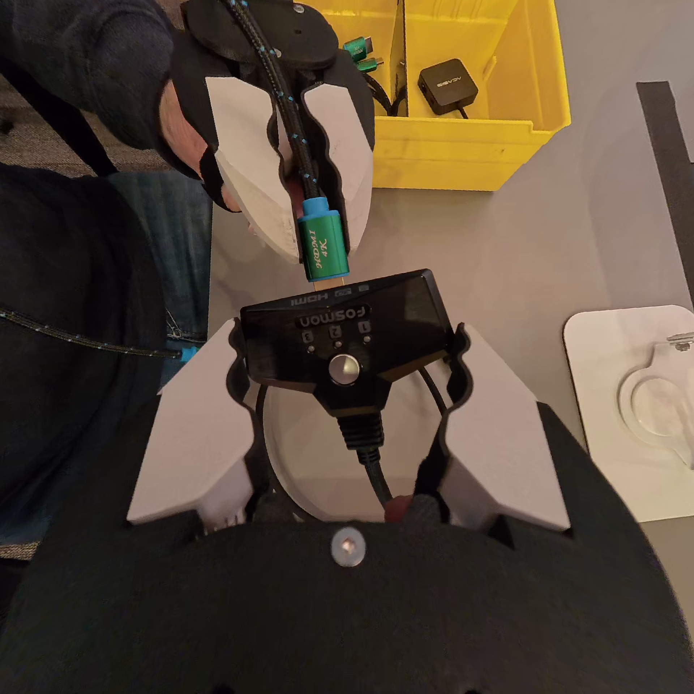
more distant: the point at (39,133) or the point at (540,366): the point at (39,133)
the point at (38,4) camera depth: 7.8 in
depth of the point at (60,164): 44.1 in
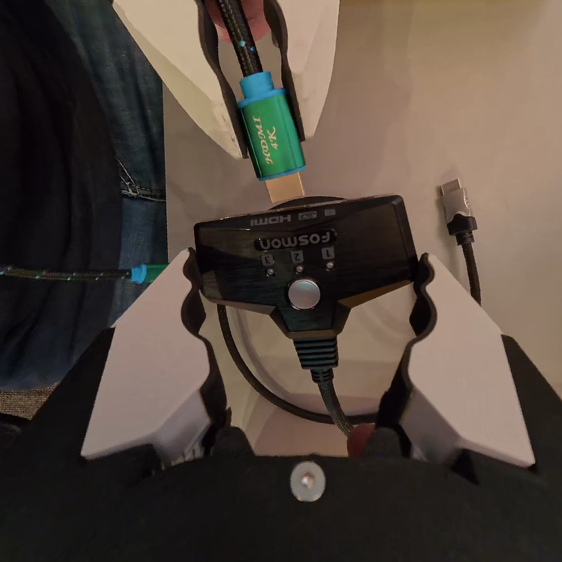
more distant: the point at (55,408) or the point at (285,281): the point at (285,281)
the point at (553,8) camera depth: 9.0 in
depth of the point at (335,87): 10.2 in
